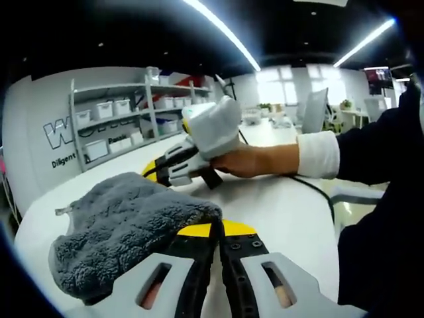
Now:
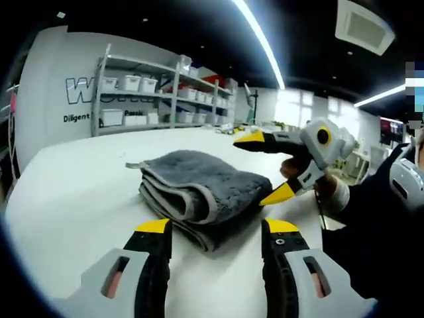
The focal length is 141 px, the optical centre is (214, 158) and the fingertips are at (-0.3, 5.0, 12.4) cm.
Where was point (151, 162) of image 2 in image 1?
[76, 203]
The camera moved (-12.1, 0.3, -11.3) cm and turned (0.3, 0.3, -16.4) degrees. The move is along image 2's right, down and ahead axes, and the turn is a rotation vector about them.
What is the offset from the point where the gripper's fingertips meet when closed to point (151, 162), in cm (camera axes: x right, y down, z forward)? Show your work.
Match in image 1: (76, 203)
Lens distortion: too large to triangulate
Estimated depth ~ 23.3 cm
Right of the camera ~ -11.3 cm
Down from the camera ~ 0.7 cm
From the fingertips = (right, down, depth) - fingertips = (-11.3, 0.7, 23.3) - (-0.3, 5.0, 12.4) = (-11.0, -4.3, 10.9) cm
Is that point where the fingertips would close? no
